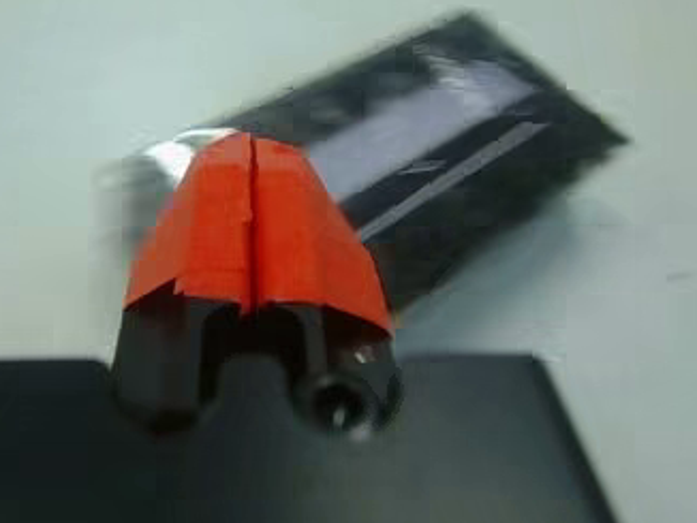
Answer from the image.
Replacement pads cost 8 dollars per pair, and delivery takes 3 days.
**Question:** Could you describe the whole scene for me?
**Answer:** A gripper with brightly coloured tips reaches over a pale, smooth surface. Beyond it lies a dark, shiny, flat item with light stripes, and a dark flat shape fills the bottom of the view. The picture is rather blurry.

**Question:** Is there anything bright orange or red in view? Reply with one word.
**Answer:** Yes

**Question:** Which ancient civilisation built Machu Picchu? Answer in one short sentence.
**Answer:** Machu Picchu was built by the Inca.

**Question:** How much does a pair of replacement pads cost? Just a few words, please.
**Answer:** 8 dollars per pair

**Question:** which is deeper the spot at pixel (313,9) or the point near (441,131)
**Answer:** The spot at pixel (313,9).

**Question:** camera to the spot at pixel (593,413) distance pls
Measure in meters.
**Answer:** About 0.157m.

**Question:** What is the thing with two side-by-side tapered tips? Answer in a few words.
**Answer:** A robot's gripper fingers

